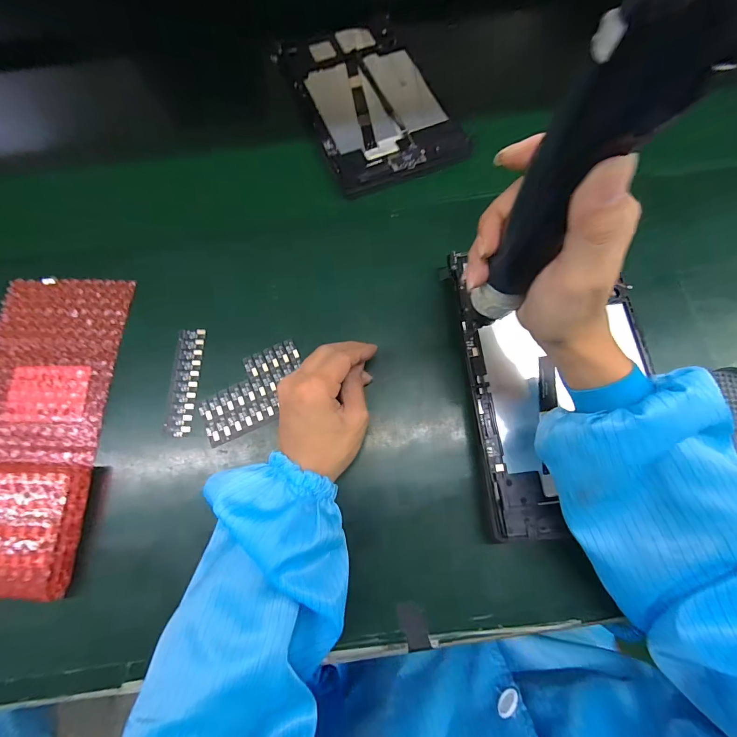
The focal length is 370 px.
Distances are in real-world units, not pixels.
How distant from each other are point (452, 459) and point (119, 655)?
29.7cm

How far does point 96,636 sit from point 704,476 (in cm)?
43.6

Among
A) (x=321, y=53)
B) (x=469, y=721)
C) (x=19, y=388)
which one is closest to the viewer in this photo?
(x=469, y=721)

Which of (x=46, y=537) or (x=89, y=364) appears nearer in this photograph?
(x=46, y=537)

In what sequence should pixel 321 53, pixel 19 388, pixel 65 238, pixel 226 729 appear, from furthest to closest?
1. pixel 65 238
2. pixel 321 53
3. pixel 19 388
4. pixel 226 729

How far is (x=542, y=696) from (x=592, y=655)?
78mm

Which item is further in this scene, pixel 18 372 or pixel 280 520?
pixel 18 372

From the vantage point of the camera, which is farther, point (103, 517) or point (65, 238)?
point (65, 238)

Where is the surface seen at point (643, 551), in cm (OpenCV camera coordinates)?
(17.2, 11.4, 23.1)

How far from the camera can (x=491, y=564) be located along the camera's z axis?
0.958 ft

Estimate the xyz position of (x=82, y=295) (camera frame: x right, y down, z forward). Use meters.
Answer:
(-0.280, -0.071, 0.363)

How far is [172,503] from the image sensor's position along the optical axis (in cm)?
30.7

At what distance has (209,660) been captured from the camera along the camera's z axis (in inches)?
9.01

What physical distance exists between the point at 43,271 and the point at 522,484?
1.924 m

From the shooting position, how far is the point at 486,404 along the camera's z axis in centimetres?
30.6

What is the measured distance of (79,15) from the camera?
40.32 inches

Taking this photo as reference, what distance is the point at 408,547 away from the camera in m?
0.302

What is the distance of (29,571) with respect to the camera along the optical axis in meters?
0.276

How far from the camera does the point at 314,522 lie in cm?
25.5

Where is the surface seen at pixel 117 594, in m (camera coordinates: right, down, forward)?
(-0.200, 0.180, 0.295)

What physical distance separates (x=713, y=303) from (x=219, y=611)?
1.599 feet

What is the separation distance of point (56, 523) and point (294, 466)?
0.192 m

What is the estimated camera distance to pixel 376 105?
0.424 meters
